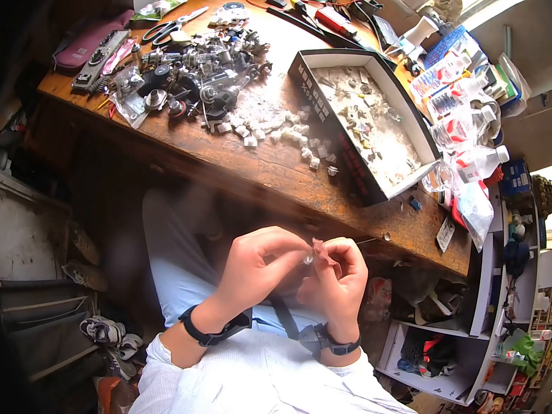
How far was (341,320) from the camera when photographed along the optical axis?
250 millimetres

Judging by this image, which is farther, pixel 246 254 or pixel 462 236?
pixel 462 236

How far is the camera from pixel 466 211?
37.9 centimetres

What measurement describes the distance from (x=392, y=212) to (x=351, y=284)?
19.9 centimetres

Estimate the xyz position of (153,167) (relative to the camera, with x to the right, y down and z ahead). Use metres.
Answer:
(-0.239, -0.074, 0.359)

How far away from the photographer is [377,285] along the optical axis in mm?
1165

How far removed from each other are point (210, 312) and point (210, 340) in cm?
6.3

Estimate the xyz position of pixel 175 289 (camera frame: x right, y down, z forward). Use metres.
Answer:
(-0.243, 0.192, 0.438)

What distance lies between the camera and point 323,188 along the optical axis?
1.106 feet

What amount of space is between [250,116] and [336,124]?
0.454 feet

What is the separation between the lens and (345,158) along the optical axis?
335 mm

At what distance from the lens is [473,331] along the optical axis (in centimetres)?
60.9

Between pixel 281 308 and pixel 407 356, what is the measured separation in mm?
1405

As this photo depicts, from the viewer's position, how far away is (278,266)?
0.242 m

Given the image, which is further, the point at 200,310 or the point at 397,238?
the point at 397,238

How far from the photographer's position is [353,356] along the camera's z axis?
0.296 meters

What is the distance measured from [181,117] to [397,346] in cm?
176.7

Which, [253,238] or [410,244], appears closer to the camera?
[253,238]

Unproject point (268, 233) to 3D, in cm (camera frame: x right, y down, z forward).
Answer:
(-0.8, 3.0, 24.3)

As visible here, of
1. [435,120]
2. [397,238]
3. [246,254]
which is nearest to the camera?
[246,254]

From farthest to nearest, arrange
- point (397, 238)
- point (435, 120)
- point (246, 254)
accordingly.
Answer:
point (435, 120) → point (397, 238) → point (246, 254)

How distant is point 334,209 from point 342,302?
15.2cm

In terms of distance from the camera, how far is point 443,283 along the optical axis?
1081mm
